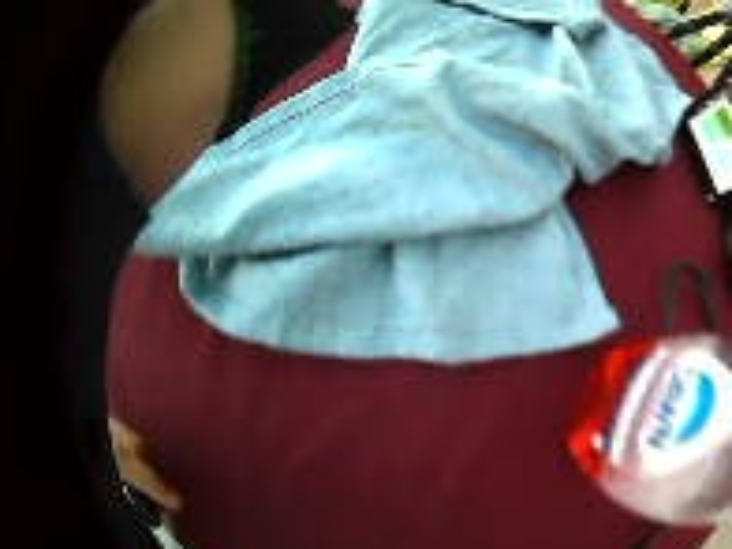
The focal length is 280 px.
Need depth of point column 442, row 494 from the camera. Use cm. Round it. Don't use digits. fourteen centimetres
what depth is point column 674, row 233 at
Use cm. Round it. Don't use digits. fifteen centimetres
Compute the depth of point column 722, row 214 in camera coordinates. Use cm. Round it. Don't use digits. fourteen centimetres
